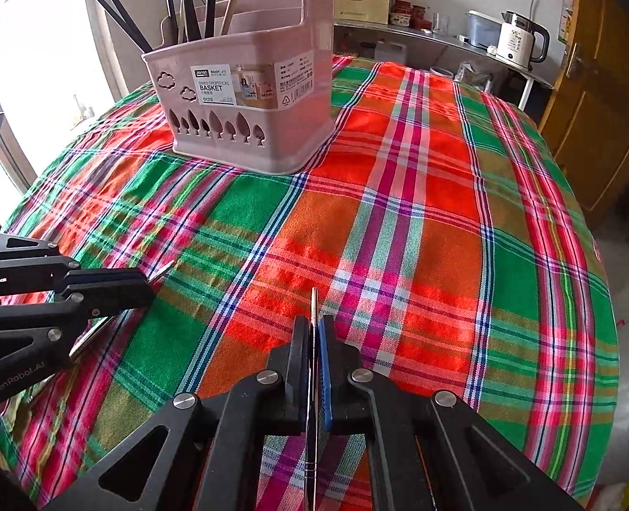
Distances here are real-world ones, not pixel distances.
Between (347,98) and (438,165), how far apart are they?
0.487 ft

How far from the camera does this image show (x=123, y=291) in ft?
0.380

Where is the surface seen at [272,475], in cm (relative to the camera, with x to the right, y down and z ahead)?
(-1.9, 9.9, 8.9)

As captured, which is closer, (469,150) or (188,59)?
(188,59)

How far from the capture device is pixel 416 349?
0.120 metres

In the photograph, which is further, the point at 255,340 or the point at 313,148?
the point at 313,148

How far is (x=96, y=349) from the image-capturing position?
4.65 inches

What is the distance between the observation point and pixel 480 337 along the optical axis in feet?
0.393

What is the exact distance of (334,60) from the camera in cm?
37.3

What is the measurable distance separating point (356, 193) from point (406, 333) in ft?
0.325

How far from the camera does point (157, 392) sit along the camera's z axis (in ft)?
0.357

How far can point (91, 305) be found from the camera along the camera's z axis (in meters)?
0.097

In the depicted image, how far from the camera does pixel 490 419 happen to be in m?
0.095

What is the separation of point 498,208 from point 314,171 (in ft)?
0.487

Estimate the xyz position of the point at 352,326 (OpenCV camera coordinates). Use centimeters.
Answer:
(1.9, 3.5, 12.9)

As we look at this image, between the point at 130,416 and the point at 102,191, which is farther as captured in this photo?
the point at 102,191

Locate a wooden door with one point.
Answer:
(607, 109)

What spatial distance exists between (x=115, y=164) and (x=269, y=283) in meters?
0.241

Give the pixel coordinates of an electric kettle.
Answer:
(523, 40)
